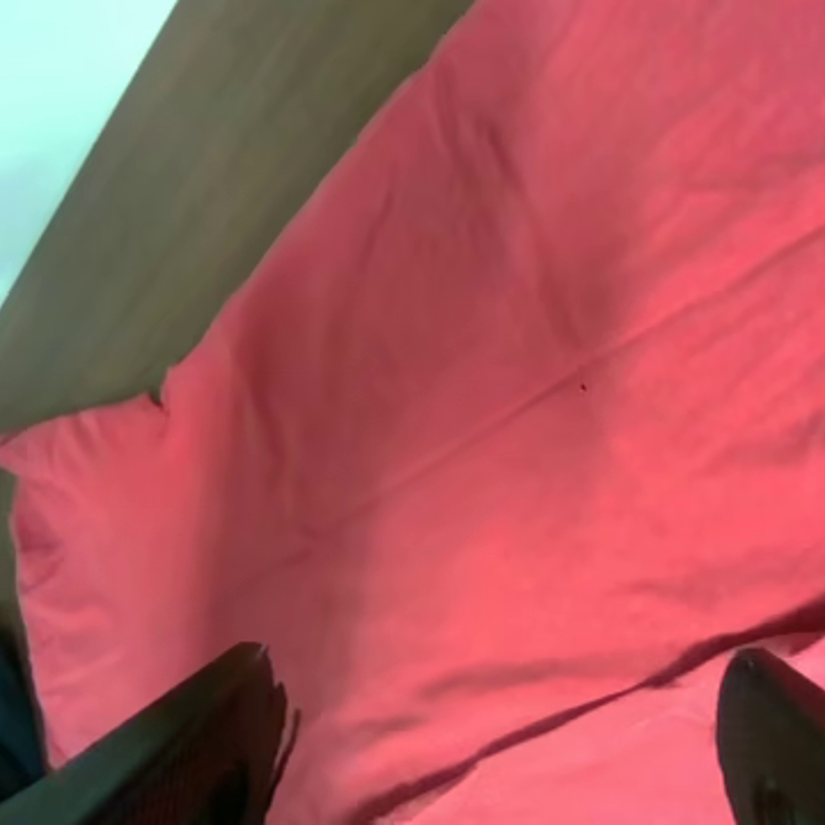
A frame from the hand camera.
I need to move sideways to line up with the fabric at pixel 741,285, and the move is seventy-seven millimetres right.
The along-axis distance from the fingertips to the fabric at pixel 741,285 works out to one hundred sixty-three millimetres.
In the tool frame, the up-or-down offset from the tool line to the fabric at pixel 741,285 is eight millimetres up.
